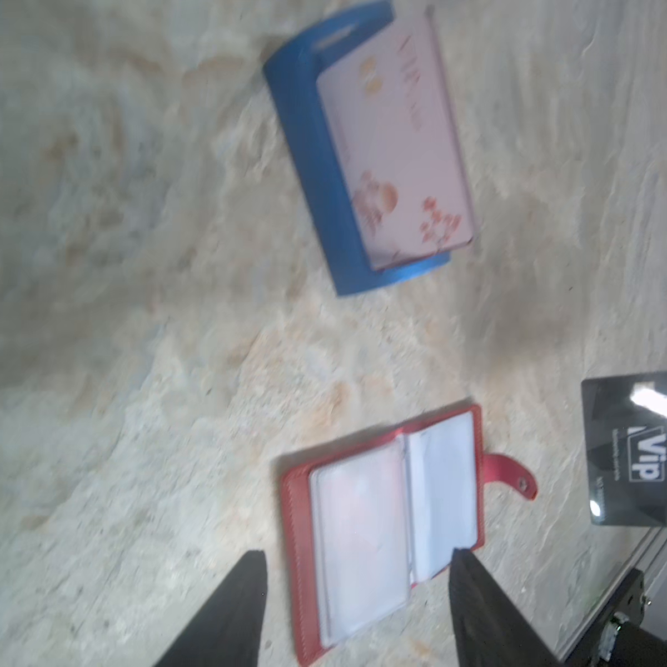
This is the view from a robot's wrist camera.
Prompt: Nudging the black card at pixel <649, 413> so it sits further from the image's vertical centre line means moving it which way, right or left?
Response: Right

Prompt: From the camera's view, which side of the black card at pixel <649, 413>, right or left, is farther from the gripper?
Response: Right

